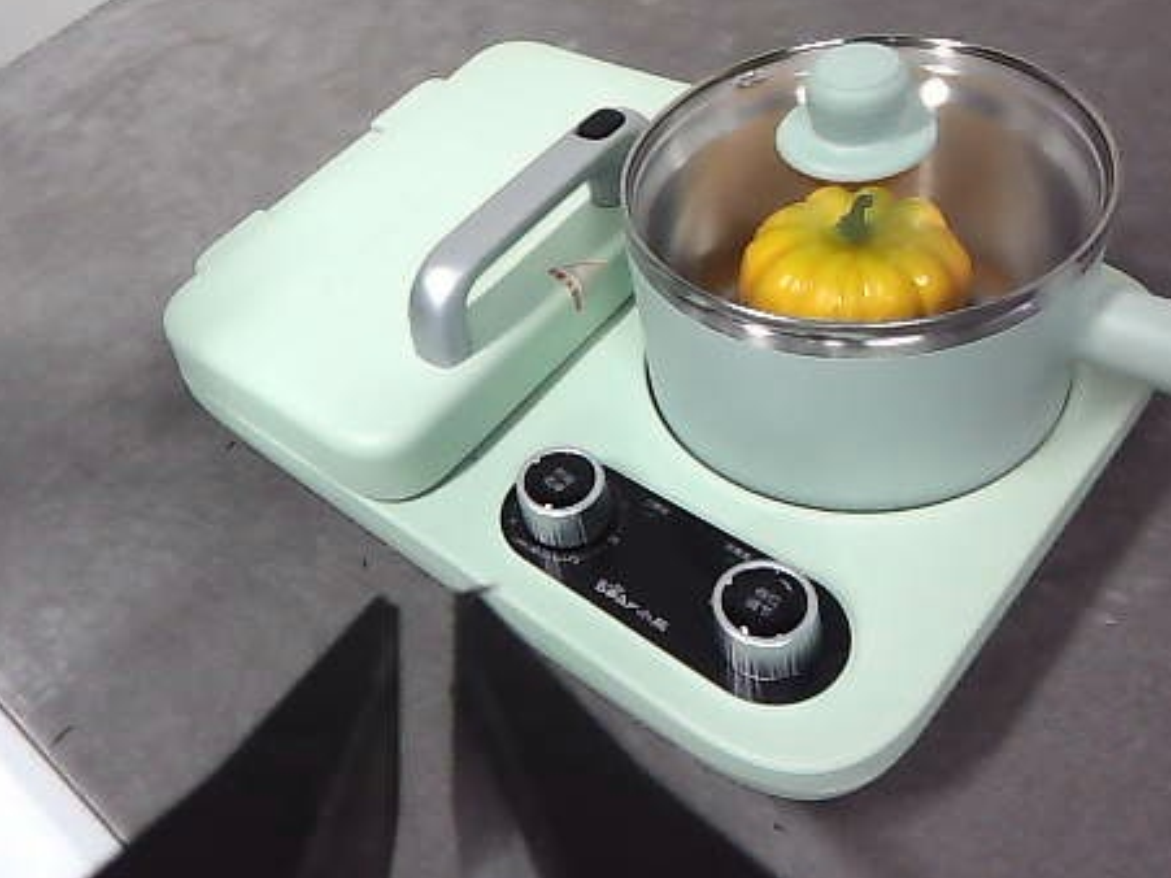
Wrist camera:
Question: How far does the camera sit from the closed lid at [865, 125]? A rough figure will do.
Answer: It's about 37 cm away.

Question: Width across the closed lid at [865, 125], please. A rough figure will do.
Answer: The closed lid at [865, 125]: about 10 cm.

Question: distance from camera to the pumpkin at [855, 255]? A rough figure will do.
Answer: Approximately 43 cm.

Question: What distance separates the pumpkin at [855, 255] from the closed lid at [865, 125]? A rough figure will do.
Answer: Approximately 7 cm.

